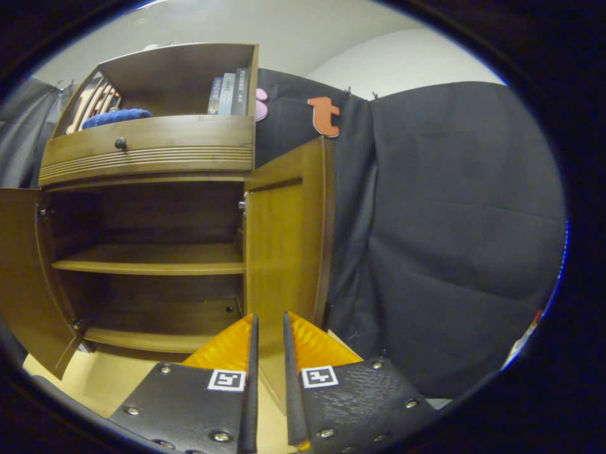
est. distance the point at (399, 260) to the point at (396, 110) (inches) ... 36
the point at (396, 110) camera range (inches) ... 35
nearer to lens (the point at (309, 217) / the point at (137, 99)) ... point at (309, 217)
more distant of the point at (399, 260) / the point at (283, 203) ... point at (399, 260)
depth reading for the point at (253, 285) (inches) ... 15
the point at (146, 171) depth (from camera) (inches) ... 11
